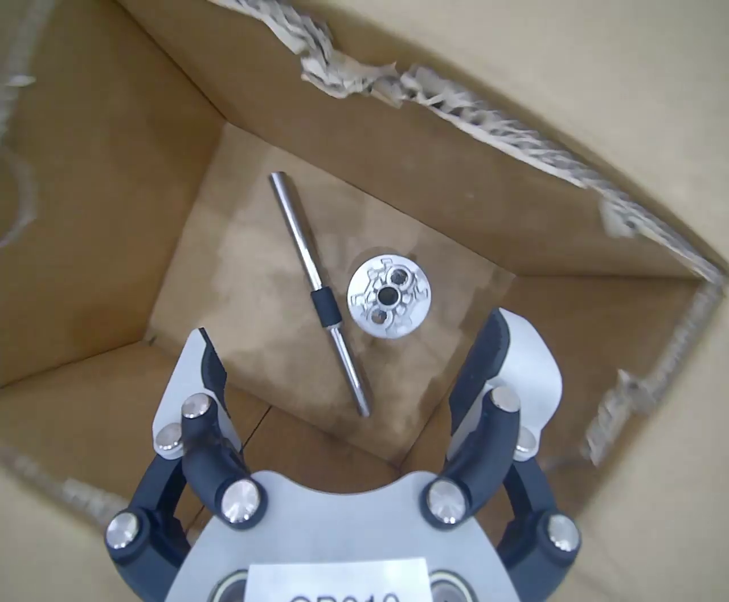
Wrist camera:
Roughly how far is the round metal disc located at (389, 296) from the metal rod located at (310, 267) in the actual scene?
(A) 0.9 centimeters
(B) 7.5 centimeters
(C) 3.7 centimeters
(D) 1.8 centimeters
B

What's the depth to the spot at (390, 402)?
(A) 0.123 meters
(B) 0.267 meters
B

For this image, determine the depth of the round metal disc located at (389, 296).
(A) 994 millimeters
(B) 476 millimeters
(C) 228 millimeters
C

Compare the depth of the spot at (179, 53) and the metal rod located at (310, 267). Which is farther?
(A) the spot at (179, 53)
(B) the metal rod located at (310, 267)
B

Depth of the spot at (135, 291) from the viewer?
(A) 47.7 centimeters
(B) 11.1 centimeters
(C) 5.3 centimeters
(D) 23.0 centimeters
D

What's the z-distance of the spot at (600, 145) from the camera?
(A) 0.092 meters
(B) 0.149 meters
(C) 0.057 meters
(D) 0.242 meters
A

